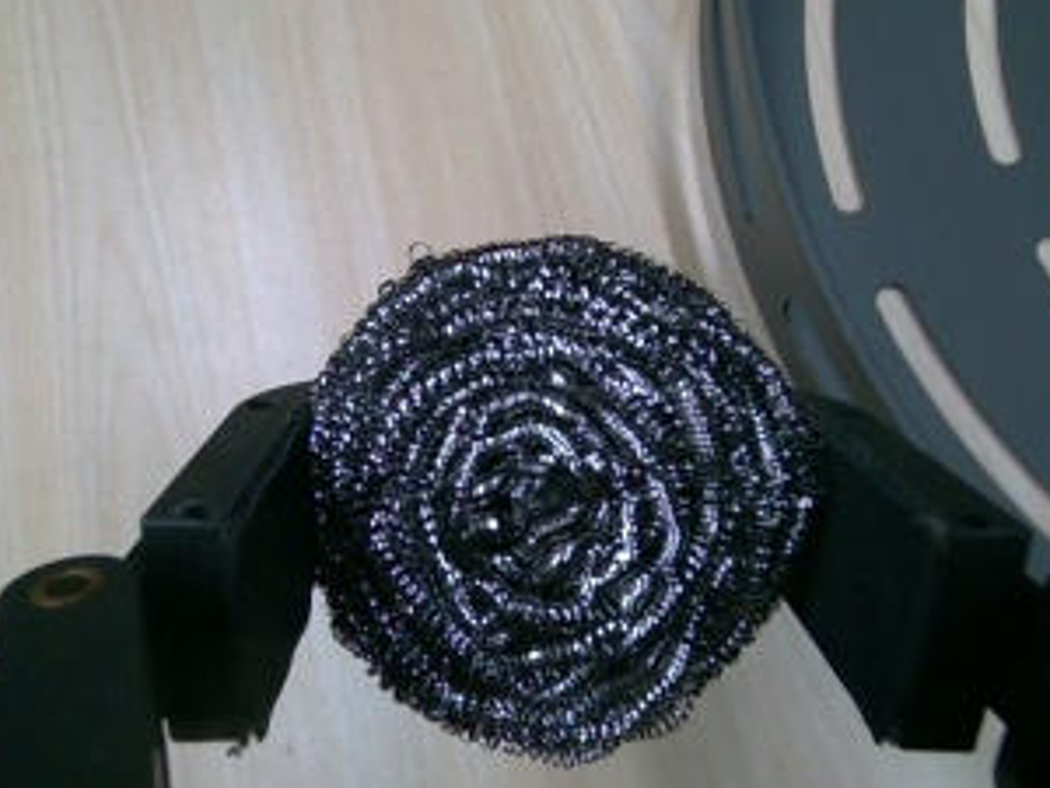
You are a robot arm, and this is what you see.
Tell me if the round steel-wool scourer is wider than 0.1 m.
Answer: No.
